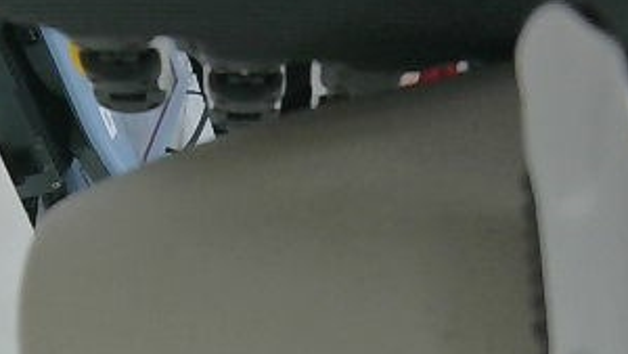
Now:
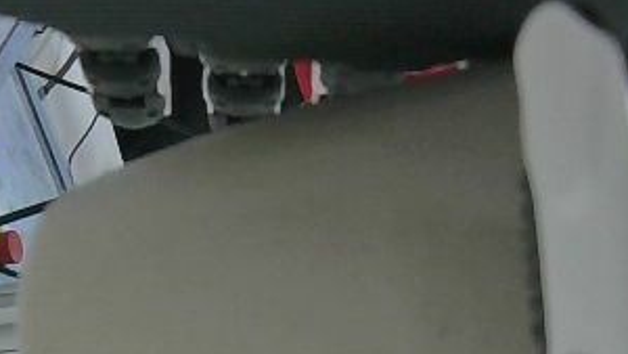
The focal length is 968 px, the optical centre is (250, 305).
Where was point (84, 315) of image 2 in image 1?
moved
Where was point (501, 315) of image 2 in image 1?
moved
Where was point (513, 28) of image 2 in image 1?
on the gripper
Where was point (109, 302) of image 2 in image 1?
moved
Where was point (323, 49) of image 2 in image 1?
on the gripper
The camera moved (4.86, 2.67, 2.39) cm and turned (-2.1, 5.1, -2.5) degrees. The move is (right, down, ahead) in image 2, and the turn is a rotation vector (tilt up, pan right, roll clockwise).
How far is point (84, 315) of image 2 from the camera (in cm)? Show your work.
Match in image 1: it moved, so can't triangulate
Estimated depth ≈ 13.2 cm
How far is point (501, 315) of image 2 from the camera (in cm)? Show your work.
Match in image 1: it moved, so can't triangulate
Estimated depth ≈ 10.3 cm
